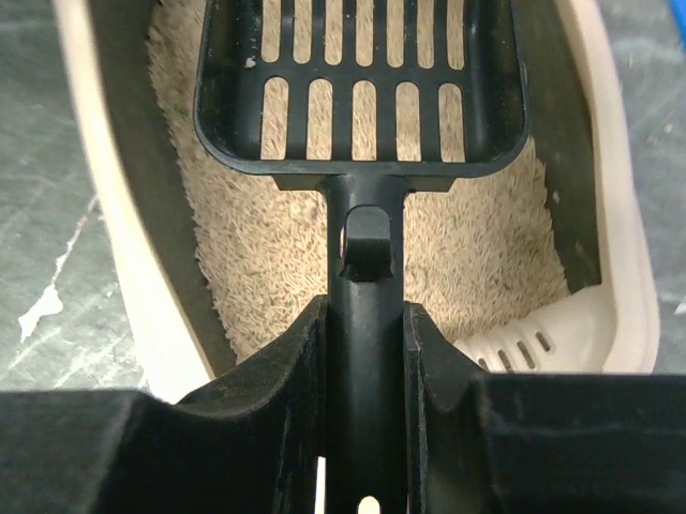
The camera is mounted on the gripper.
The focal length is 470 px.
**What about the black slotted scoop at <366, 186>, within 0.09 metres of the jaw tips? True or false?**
true

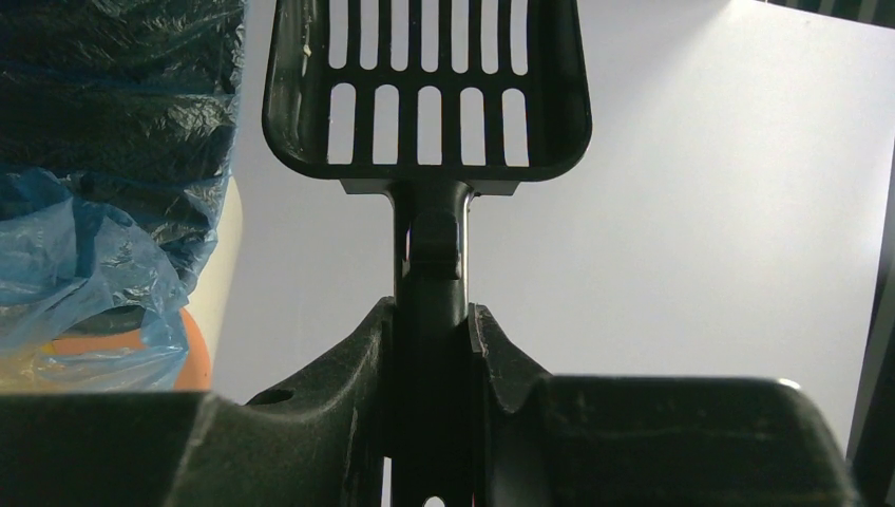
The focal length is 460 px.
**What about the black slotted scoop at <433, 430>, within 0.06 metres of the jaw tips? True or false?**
true

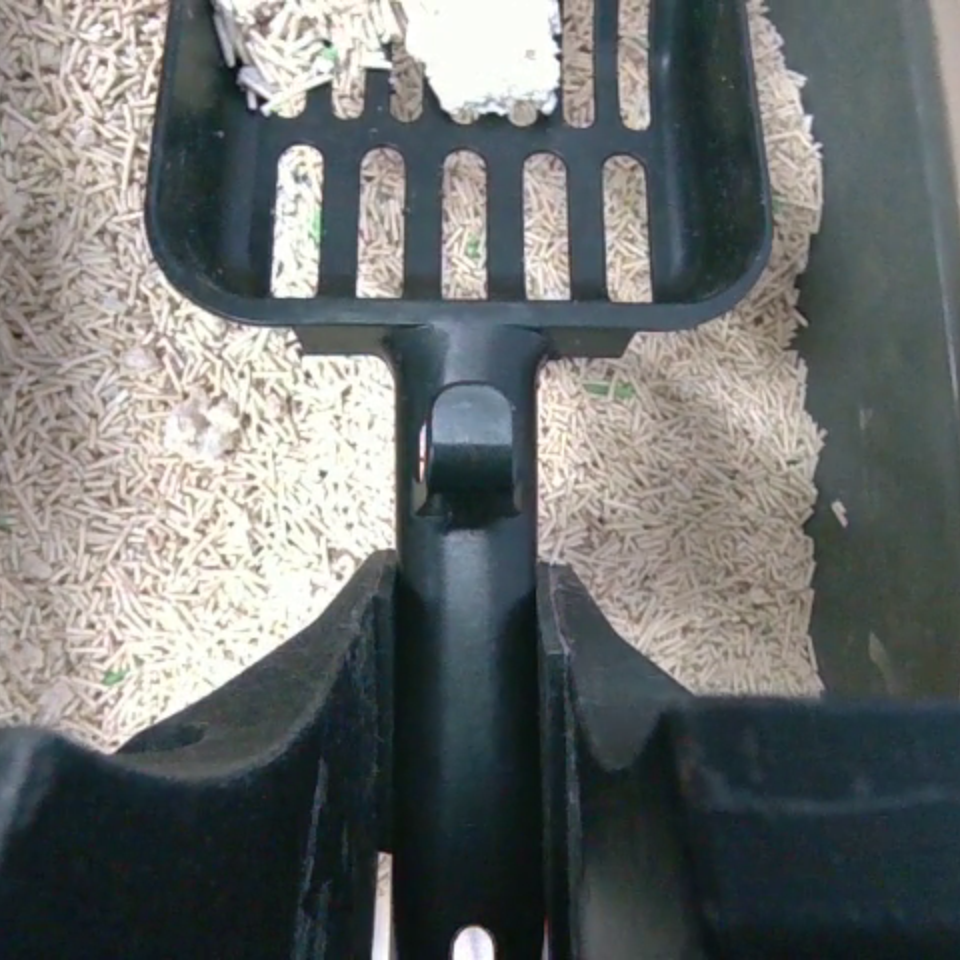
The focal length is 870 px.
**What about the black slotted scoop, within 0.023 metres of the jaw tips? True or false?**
false

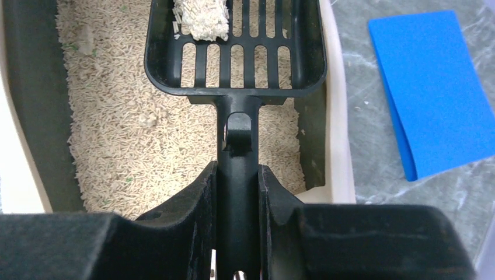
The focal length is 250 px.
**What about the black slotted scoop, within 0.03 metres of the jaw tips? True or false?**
false

